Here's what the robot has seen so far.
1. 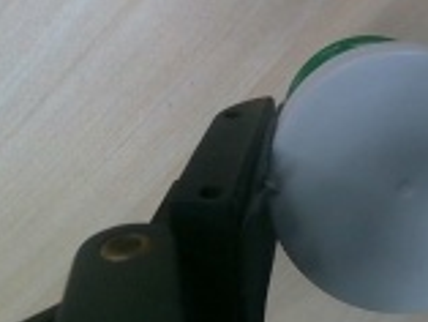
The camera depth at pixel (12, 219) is 21.5 cm.
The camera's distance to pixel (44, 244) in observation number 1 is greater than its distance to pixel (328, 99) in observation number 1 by 13.2 cm.
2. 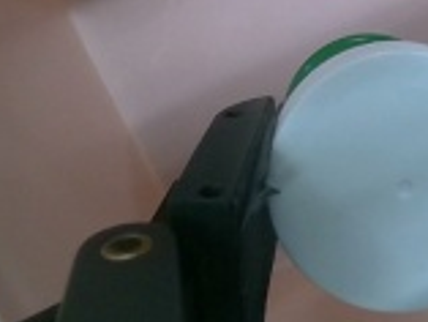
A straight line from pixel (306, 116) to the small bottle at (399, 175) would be 1.7 cm long.
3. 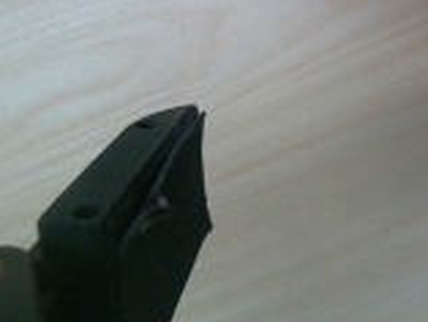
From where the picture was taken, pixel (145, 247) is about 8.1 cm away.
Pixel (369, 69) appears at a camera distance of 23.9 cm.
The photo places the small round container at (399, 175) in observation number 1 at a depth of 8.5 cm.
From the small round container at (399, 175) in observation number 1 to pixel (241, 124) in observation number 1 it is 2.6 cm.
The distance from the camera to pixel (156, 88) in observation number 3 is 24.2 cm.
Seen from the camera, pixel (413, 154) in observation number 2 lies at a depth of 8.5 cm.
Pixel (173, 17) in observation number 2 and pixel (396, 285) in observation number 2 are 15.4 cm apart.
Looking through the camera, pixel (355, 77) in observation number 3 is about 23.9 cm away.
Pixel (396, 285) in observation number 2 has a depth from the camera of 8.9 cm.
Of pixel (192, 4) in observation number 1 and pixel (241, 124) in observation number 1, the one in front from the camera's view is pixel (241, 124) in observation number 1.
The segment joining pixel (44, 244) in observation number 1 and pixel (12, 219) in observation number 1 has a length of 1.3 cm.
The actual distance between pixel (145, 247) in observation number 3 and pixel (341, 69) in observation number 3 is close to 17.6 cm.
